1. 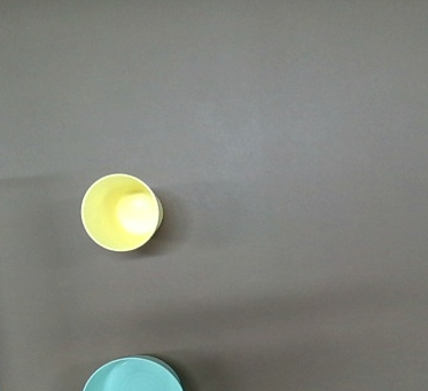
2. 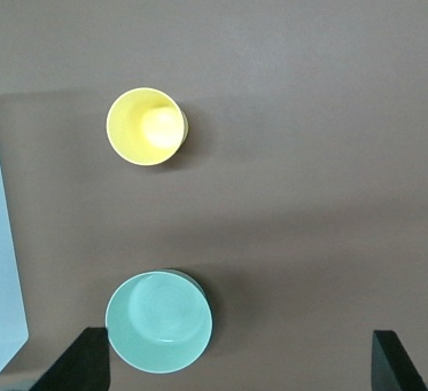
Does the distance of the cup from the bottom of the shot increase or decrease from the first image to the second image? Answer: increase
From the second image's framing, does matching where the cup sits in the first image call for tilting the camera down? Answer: no
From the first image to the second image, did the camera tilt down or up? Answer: down
